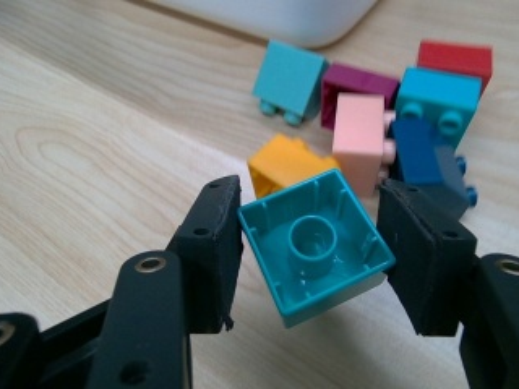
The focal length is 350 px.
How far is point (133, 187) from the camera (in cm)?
17.3
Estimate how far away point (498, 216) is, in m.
0.149
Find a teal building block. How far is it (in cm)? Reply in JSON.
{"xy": [292, 67], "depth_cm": 17.1}
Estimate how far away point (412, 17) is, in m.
0.230
